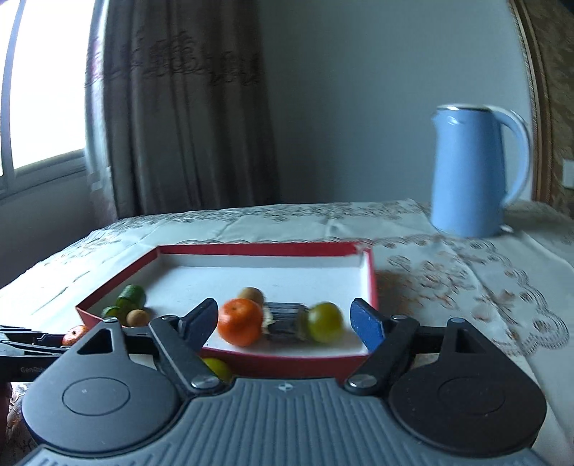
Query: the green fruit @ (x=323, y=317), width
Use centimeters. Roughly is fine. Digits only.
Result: 3
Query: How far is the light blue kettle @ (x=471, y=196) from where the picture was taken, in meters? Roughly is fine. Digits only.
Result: 0.37
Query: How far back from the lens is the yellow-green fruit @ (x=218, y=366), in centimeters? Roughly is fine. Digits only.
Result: 17
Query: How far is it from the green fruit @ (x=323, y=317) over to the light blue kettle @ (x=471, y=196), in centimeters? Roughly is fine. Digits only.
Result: 35
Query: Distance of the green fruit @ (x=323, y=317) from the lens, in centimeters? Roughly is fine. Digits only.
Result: 21
